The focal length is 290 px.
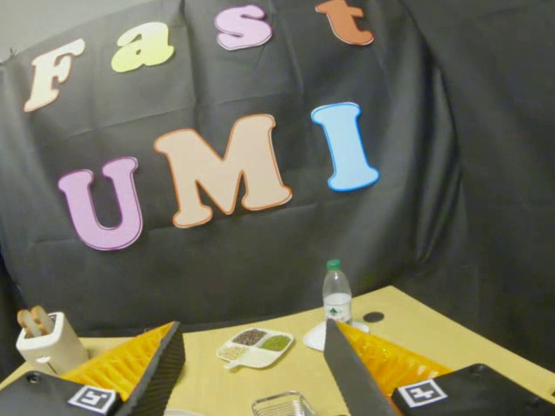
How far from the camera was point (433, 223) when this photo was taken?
900mm

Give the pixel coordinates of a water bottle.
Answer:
[336,293]

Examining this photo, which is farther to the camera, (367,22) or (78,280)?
(367,22)

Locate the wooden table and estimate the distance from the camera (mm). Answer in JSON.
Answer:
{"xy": [443, 350], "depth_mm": 449}

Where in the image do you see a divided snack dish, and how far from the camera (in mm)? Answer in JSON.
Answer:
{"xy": [255, 347], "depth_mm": 616}

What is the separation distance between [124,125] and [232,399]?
0.903 metres

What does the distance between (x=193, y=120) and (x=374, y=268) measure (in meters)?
0.789

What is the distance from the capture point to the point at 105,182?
0.777 meters

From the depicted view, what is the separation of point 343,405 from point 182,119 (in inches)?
36.41

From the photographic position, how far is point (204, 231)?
83.1 centimetres

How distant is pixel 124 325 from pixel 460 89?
152.7 centimetres

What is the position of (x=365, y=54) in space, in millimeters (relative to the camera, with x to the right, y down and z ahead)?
(344, -661, 897)

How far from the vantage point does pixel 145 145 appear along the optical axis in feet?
2.602

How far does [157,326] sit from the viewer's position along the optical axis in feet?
2.670

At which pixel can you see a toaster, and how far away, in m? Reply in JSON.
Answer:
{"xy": [50, 343], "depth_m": 0.393}

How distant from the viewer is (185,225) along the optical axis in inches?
32.27

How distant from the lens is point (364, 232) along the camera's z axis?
35.10 inches

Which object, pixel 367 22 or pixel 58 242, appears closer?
pixel 58 242

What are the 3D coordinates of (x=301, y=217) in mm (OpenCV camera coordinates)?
(73, 32, 875)

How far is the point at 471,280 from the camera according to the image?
2.889ft
